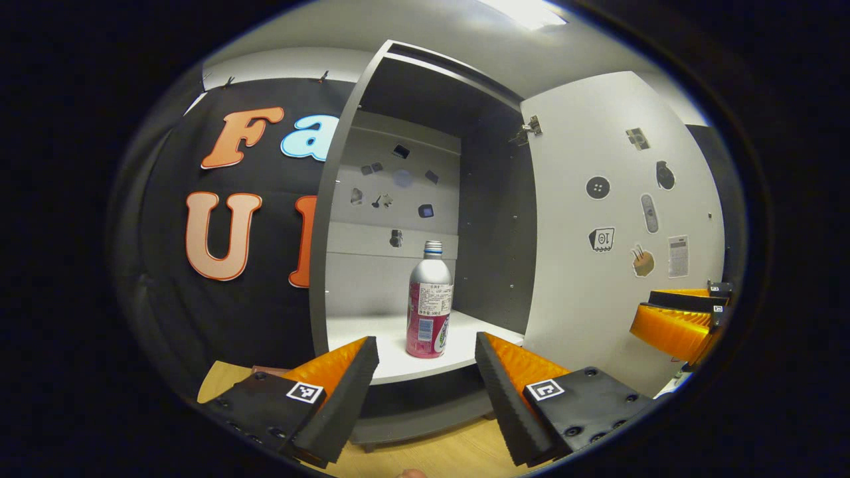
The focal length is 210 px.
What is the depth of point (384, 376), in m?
0.221
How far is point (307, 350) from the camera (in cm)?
52.6
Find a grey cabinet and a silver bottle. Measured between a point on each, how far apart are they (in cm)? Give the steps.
Grey cabinet: at (345, 219), depth ≈ 46.6 cm
Silver bottle: at (429, 305), depth ≈ 28.2 cm
Difference across the image ≈ 24.7 cm
Depth difference = 46.6 - 28.2 = 18.4 cm
Total distance = √(difference across the image² + depth difference²) = √(24.7² + 18.4²) = 30.8 cm
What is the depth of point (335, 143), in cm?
18.0
